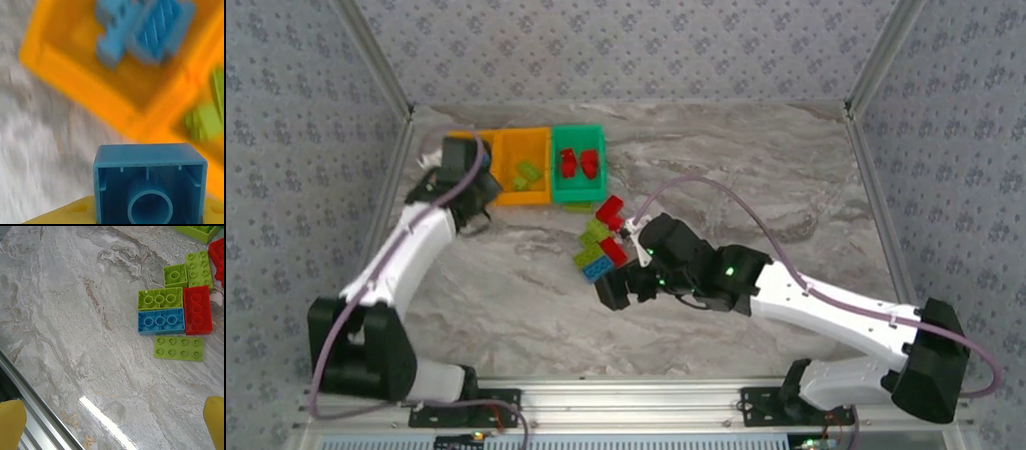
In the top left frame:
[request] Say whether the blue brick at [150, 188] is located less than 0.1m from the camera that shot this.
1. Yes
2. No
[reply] 1
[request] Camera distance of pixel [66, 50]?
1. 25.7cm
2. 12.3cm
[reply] 1
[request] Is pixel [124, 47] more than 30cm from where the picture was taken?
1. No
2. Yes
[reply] 1
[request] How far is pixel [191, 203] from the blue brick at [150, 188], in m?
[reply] 0.014m
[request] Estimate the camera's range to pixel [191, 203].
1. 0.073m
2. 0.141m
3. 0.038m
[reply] 1
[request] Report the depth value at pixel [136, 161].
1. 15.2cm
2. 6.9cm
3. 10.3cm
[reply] 2
